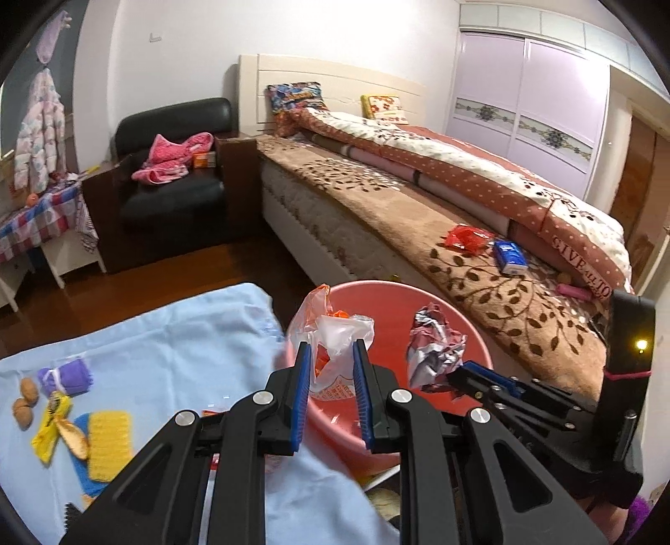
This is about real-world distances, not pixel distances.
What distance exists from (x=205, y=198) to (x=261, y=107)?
2.833 ft

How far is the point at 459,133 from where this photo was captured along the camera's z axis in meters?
2.351

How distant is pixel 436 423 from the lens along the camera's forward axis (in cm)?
6.4

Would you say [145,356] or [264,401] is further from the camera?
[145,356]

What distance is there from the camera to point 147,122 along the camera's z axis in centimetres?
104.0

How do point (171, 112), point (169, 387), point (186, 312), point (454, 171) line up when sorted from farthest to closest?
point (171, 112) → point (454, 171) → point (186, 312) → point (169, 387)

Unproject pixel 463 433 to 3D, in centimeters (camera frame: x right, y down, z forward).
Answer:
(4.0, 4.6, 6.3)

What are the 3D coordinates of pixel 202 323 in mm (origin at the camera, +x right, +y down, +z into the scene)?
(-156, 46, 280)

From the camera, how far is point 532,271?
1.403 ft

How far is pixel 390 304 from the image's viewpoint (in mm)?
348

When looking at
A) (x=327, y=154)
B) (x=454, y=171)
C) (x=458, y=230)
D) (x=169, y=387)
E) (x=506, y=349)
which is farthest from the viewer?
(x=327, y=154)

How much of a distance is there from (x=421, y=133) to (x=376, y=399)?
2.090 metres

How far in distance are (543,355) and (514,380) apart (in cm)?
23.1

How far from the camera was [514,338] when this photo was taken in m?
0.330

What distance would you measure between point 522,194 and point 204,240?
4.383 feet

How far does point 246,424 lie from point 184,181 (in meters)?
1.357

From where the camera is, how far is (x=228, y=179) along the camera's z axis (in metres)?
1.101

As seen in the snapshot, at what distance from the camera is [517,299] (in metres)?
0.363

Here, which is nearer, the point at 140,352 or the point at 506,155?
the point at 140,352

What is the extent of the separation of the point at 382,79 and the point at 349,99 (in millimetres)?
420

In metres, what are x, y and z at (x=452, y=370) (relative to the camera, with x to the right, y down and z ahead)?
(0.089, 0.063, 0.170)

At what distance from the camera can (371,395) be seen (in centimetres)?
8.1

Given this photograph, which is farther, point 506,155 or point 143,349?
point 506,155
